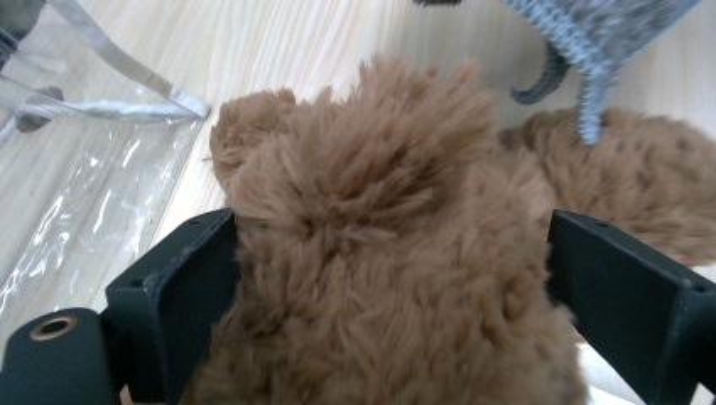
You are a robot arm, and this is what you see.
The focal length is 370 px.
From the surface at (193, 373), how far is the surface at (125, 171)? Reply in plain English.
I'd say 231 mm.
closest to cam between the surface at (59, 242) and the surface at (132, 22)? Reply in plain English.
The surface at (59, 242), I think.
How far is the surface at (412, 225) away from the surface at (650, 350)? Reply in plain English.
I'd say 59 mm.
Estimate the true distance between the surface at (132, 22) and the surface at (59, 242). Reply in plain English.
About 204 mm apart.
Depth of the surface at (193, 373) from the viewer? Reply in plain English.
78 mm from the camera.
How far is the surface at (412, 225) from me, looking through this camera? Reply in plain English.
The surface at (412, 225) sits about 107 mm away.
